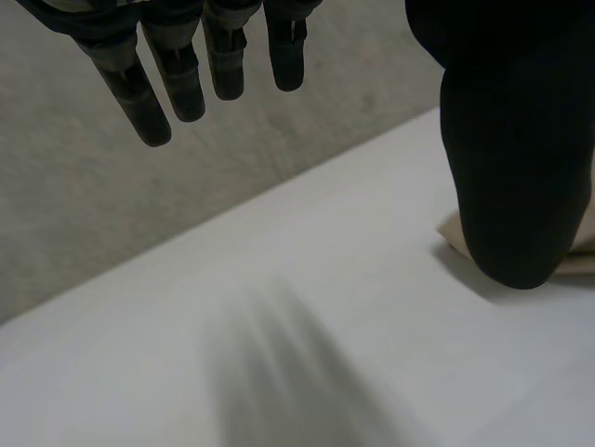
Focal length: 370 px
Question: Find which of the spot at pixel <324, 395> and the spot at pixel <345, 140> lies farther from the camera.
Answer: the spot at pixel <345, 140>

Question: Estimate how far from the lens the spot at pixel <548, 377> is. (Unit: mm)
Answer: approx. 276 millimetres

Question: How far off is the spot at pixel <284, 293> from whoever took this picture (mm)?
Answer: approx. 447 millimetres

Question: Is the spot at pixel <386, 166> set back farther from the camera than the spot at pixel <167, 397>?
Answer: yes

